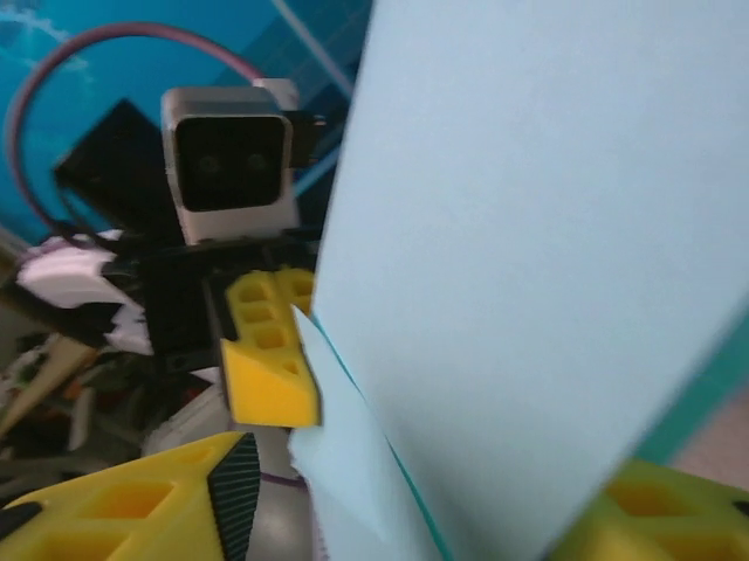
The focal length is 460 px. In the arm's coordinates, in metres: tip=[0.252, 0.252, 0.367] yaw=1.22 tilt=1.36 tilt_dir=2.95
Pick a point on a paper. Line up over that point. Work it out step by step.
Paper: at (370, 519)
Where the gripper would land: (395, 463)
Gap right in the image ≈ -0.022 m
Gap up in the image ≈ 0.000 m
Image right, in the arm's axes = (cos(yaw), sin(yaw)) = (cos(1.22), sin(1.22)) = (0.344, 0.939)
Image up, in the arm's axes = (-sin(yaw), cos(yaw)) = (-0.939, 0.344)
Move = gap right · image right + gap up · image up = -0.022 · (0.344, 0.939) + 0.000 · (-0.939, 0.344) = (-0.008, -0.021) m
New position = tip + move = (0.252, 0.252) + (-0.008, -0.021) = (0.244, 0.231) m
Distance to move = √((-0.008)² + (-0.021)²) = 0.022 m
Lined up to begin with (within 0.02 m)? 0.022 ≥ 0.02, so no
